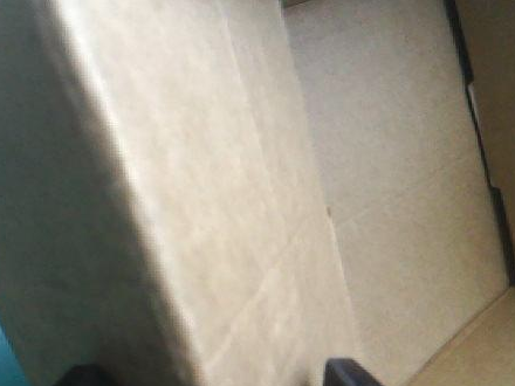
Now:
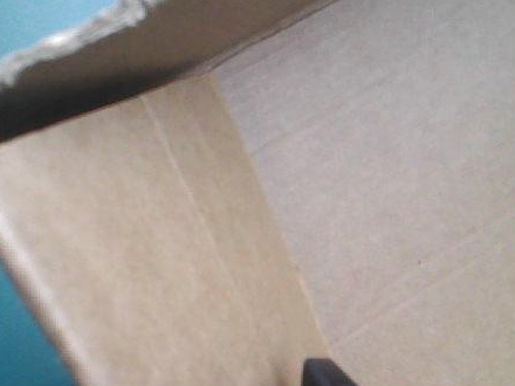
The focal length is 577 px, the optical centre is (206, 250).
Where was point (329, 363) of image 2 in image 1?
on the gripper
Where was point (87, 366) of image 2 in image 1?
moved
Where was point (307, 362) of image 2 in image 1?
on the gripper
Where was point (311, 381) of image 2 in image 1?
on the gripper
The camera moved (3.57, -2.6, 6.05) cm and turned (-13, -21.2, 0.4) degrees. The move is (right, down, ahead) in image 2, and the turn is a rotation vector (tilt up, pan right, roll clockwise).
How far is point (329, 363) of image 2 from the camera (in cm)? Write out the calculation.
Same point in image 1: it moves with the camera, so can't triangulate
Depth: about 11.3 cm
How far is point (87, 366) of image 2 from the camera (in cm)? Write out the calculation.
Same point in image 1: it moved, so can't triangulate
Depth: about 7.5 cm
